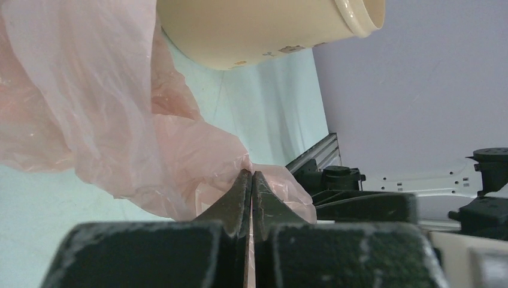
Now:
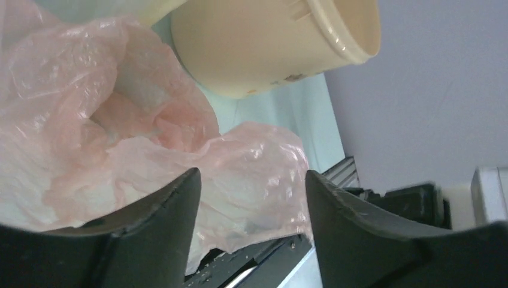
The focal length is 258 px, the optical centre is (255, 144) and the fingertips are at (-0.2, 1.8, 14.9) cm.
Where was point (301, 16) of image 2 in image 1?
out of view
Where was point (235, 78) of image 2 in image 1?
[224, 47]
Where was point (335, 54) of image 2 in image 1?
[341, 24]
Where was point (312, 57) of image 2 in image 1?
[314, 27]
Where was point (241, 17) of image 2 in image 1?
out of view
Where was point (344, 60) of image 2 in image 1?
[348, 32]
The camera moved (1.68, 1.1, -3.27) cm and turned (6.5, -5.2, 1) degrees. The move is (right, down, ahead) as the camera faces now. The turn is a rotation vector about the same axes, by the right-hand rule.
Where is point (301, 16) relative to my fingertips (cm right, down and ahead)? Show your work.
Same point in image 1: out of view, so can't triangulate
Depth ≈ 26.3 cm
Right of the camera ≈ 4.7 cm
Down from the camera ≈ -13.2 cm
Offset = (right, down, depth) - fingertips = (4.7, -13.2, 26.3) - (-0.2, 1.8, 14.9) = (4.9, -15.0, 11.4) cm
Between the fingers? no
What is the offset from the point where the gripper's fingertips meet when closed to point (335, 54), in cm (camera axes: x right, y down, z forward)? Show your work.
Same point in image 1: (341, 24)
Lens distortion: small
With the camera's turn undone = (341, 24) rotated by (-6.5, 5.2, -1) degrees = (361, 53)
Parallax in x = 361 - 335 = 26 px
Pixels from centre = 361 - 255 = 106 px
Depth = (focal length × move right - pixels from centre × move ahead) / parallax = (258 × 1.68 - 106 × (-3.27)) / 26 = (433.44 - (-346.62)) / 26 = 780.06 / 26 = 30.0 cm
Right of the camera = (x - centre x) × depth / focal length = (335 - 255) × 30.0 / 258 = 9.3 cm
Down from the camera = (y - centre y) × depth / focal length = (54 - 144) × 30.0 / 258 = -10.5 cm
Offset = (right, down, depth) - fingertips = (9.3, -10.5, 30.0) - (-0.2, 1.8, 14.9) = (9.5, -12.3, 15.1) cm
Between the fingers? no
